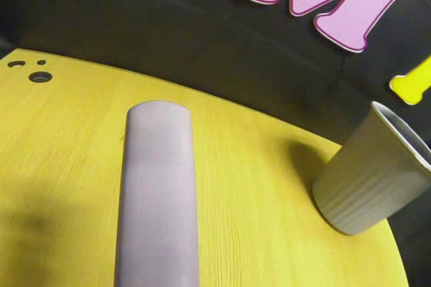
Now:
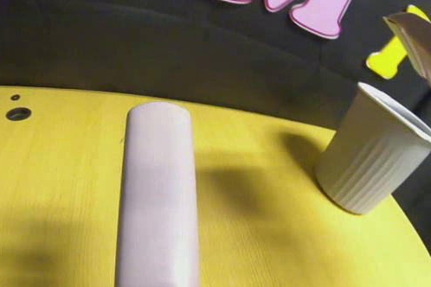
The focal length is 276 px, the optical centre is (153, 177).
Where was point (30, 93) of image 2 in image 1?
[55, 61]
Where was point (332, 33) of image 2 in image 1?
[357, 47]
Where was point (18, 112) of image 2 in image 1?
[40, 75]
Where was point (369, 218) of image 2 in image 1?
[358, 240]
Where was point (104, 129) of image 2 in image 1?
[115, 101]
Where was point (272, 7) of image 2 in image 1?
[296, 12]
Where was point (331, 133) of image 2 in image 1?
[336, 147]
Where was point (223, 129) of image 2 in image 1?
[229, 123]
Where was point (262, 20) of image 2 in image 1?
[285, 23]
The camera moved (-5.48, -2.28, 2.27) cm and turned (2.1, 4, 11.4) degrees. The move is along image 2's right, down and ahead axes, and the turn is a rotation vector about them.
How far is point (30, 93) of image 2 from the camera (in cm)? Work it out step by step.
Match in image 1: (55, 61)
Lens distortion: too large to triangulate
Depth by eye ~ 56.2 cm
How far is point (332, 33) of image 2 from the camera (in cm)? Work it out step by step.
Match in image 1: (357, 47)
Lens distortion: too large to triangulate
Depth by eye ~ 42.8 cm
